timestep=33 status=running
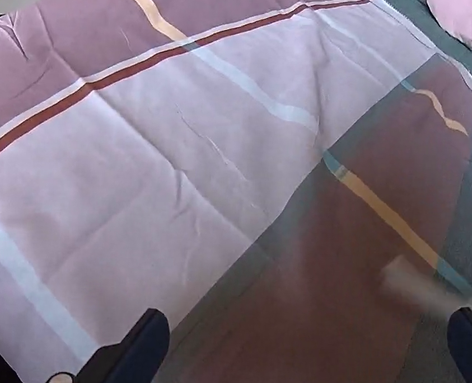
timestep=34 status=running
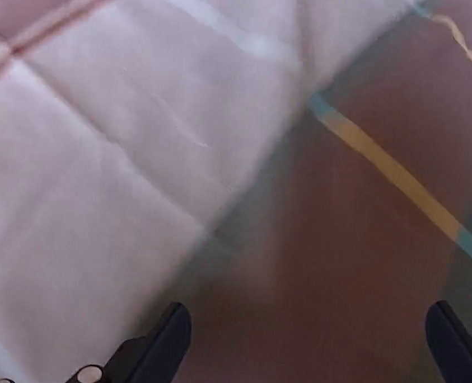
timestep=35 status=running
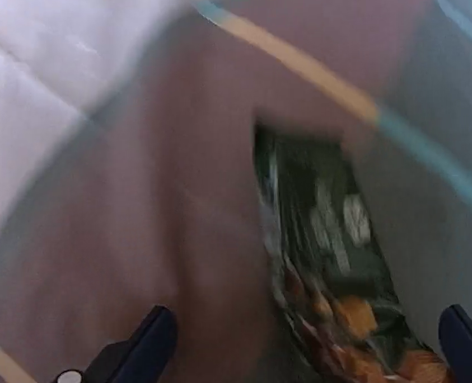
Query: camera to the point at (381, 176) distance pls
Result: approximately 164mm
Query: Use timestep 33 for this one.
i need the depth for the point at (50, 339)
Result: approximately 136mm
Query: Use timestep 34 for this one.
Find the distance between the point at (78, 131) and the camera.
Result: approximately 150mm
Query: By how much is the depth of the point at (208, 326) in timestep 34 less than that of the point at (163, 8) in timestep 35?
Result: 49mm
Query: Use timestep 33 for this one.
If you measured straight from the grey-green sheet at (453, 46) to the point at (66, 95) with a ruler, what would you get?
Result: approximately 707mm
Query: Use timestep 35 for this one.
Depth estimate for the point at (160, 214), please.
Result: approximately 137mm
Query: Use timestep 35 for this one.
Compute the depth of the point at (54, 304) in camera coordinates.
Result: approximately 116mm
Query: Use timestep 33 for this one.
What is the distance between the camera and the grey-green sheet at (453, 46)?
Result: approximately 567mm
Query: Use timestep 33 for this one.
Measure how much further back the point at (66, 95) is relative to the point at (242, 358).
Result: approximately 52mm
